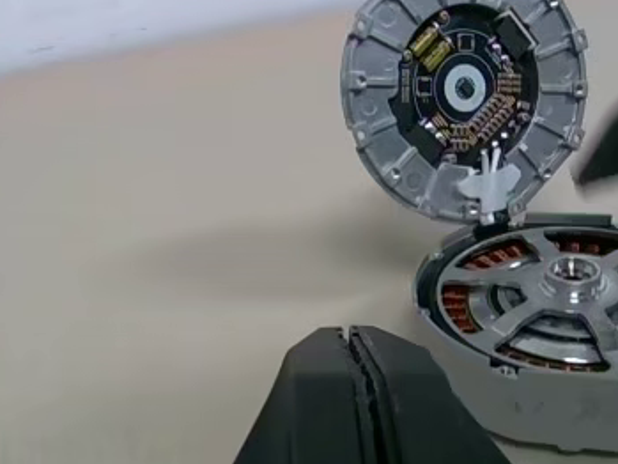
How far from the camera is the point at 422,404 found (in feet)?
0.24

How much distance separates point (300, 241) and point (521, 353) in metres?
0.13

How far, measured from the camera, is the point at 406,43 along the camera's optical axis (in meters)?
0.23

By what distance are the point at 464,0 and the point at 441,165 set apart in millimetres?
53

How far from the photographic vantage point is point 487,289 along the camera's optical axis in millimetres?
220

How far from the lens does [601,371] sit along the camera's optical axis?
0.18 m

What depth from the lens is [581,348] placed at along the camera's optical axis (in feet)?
0.62

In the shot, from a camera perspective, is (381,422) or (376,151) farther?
(376,151)

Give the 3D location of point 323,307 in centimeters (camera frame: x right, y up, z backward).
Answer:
(0.5, -2.9, -26.5)

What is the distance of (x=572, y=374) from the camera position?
171mm

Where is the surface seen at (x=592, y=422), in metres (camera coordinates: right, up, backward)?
(0.071, -0.048, -0.173)

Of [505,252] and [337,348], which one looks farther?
[505,252]

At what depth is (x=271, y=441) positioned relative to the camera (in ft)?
0.23

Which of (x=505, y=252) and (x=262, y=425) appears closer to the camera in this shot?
(x=262, y=425)

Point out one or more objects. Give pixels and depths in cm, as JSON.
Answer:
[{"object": "housing", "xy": [585, 369], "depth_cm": 18.2}, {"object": "lid", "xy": [466, 84], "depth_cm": 24.2}, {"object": "rotor", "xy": [571, 294], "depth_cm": 21.2}]

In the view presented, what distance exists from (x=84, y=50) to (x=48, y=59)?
0.104 feet

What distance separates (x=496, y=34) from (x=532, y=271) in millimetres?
81

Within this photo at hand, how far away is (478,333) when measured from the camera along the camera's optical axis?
0.658ft
